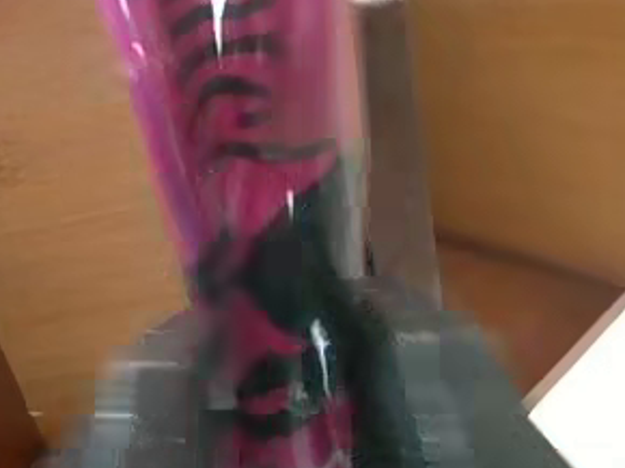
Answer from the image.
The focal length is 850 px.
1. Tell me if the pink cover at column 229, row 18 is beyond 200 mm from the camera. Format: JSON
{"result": false}
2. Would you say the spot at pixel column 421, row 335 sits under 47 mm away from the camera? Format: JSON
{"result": false}
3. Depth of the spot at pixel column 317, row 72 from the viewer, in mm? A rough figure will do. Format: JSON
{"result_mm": 82}
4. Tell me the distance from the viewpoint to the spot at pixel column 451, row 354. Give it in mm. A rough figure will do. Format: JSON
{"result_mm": 78}
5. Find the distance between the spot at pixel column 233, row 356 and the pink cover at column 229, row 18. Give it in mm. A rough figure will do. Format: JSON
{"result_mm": 34}
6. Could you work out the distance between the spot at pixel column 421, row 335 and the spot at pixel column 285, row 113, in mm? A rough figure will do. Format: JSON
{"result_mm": 24}
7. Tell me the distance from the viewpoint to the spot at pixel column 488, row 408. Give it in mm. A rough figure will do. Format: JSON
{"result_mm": 72}
